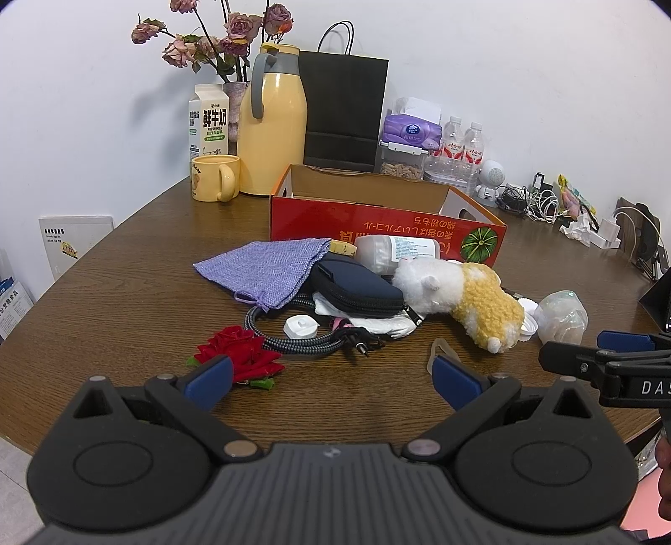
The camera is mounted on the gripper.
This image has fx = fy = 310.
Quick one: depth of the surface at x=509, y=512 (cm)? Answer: around 3.6 cm
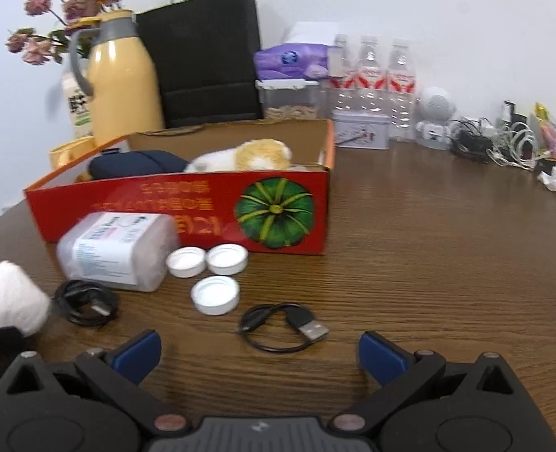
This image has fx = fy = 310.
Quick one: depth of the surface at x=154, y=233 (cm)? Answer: around 21.2 cm
